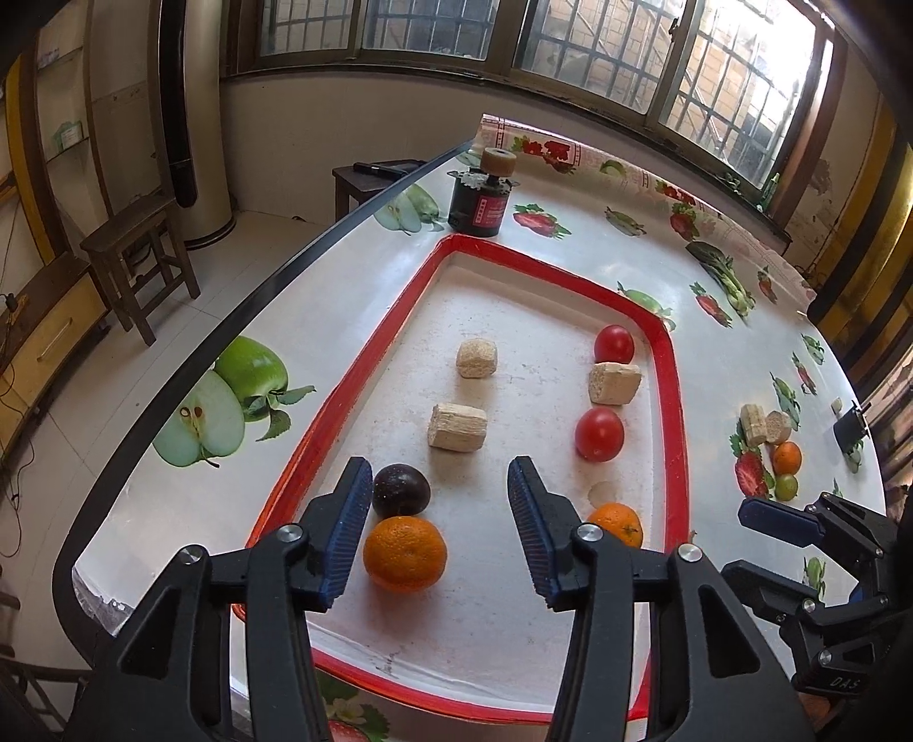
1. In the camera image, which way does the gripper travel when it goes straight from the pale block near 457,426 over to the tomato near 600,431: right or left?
right
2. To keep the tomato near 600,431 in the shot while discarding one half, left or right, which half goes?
left
